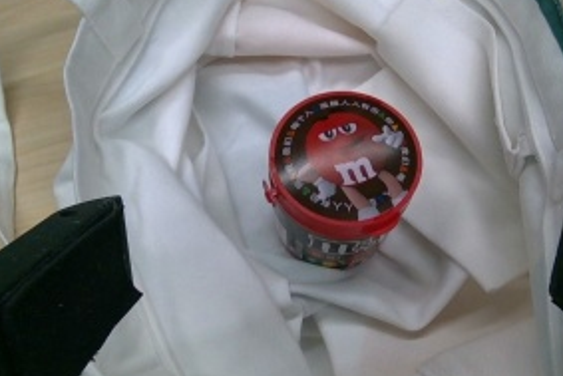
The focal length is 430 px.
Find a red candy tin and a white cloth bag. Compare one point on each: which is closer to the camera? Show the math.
Red candy tin: pixel (343, 146), depth ≈ 17.8 cm
White cloth bag: pixel (428, 335), depth ≈ 21.5 cm
Comparison: 17.8 < 21.5
Answer: red candy tin
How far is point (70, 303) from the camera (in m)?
0.071
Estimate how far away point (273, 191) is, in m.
0.182
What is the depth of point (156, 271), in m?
0.178
